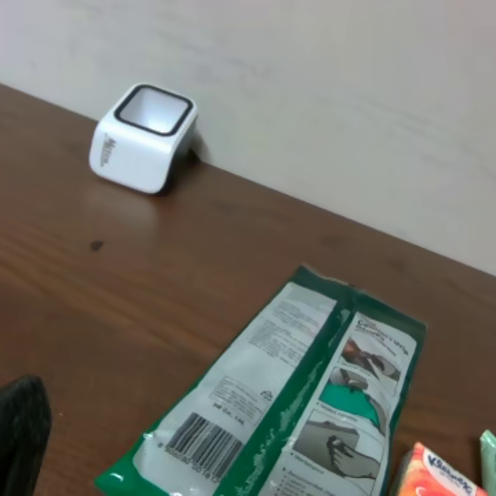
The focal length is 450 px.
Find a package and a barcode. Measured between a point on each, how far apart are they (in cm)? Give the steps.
Package: at (277, 429), depth ~ 27.7 cm
Barcode: at (204, 445), depth ~ 25.3 cm
Offset in the image plane ~ 4.2 cm
Depth offset = 27.7 - 25.3 = 2.4 cm
Distance = sqrt(offset in the image plane**2 + depth offset**2) = sqrt(4.2**2 + 2.4**2) = 4.8 cm
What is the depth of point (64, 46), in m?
0.594
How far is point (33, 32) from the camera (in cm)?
59.4
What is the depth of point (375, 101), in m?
0.540
